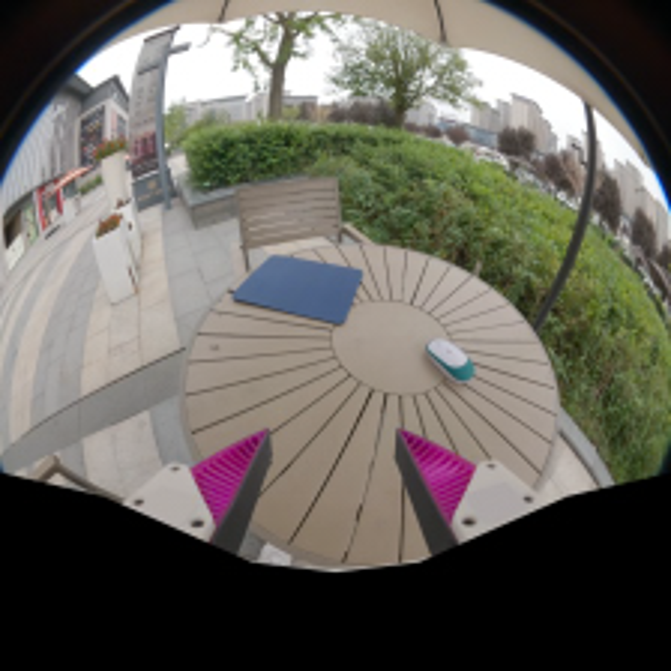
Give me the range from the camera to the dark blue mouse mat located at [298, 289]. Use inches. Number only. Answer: 22.7
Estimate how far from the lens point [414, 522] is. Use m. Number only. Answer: 0.261
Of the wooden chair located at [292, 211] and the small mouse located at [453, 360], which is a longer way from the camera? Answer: wooden chair
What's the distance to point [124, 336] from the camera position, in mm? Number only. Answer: 1341
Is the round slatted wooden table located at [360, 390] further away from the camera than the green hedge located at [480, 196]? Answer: no
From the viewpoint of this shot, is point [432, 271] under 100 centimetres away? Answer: yes
